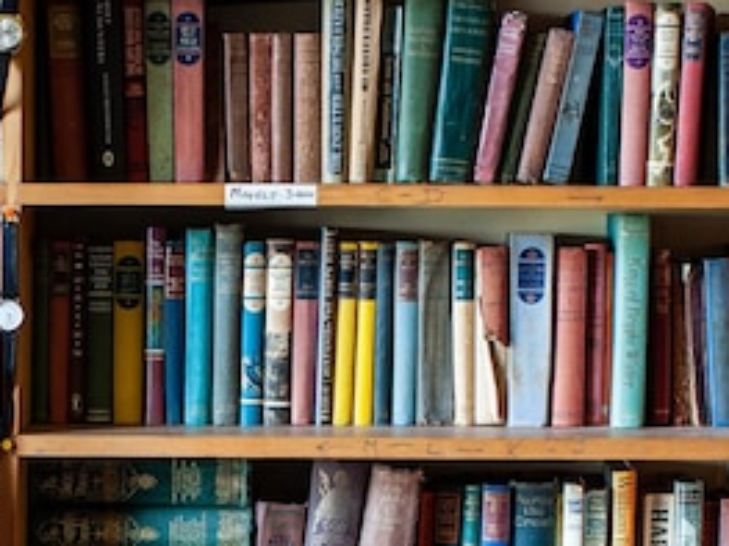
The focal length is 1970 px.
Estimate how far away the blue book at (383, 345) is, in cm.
263.3
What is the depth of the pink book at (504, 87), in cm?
257.4
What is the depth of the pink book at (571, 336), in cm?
264.3
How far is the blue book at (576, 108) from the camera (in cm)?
257.6
